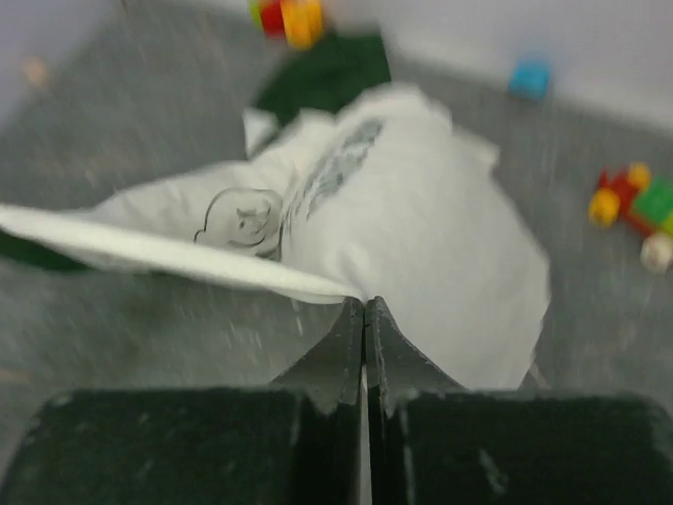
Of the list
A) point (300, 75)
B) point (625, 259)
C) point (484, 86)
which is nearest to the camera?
point (625, 259)

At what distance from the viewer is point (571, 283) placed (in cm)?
42.6

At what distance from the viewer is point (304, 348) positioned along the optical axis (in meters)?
0.442

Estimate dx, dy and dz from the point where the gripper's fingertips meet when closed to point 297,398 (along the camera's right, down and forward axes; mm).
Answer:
(-13, -6, -113)

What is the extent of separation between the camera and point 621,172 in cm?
46.8

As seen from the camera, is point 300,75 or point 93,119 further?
point 93,119

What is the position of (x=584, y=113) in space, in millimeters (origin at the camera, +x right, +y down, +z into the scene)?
(290, -163, 510)

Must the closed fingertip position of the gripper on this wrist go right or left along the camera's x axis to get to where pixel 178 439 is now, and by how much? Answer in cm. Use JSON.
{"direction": "left", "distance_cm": 2.1}

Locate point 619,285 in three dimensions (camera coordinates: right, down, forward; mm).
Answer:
(273, 32, 417)

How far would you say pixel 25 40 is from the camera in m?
0.711

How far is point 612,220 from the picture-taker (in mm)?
435

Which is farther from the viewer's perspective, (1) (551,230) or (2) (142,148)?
(2) (142,148)

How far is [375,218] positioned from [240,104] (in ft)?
1.499

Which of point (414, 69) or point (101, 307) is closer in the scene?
point (101, 307)

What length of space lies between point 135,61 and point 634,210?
26.24 inches

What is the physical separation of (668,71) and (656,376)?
12.43 inches

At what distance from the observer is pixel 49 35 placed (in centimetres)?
73.5

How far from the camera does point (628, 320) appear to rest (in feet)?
1.318

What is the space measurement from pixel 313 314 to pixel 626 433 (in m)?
0.430

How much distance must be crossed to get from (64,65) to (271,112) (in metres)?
0.347

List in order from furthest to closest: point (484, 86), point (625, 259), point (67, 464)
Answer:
point (484, 86) > point (625, 259) > point (67, 464)

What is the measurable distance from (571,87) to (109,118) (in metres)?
0.588

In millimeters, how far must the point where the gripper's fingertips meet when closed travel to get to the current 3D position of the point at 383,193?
75

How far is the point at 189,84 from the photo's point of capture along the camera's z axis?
2.061 feet

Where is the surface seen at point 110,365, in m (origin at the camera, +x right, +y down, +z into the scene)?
(-0.223, 0.113, 0.467)

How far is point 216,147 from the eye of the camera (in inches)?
22.51

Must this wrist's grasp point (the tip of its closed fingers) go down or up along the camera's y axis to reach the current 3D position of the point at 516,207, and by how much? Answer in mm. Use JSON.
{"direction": "up", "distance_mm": 65}
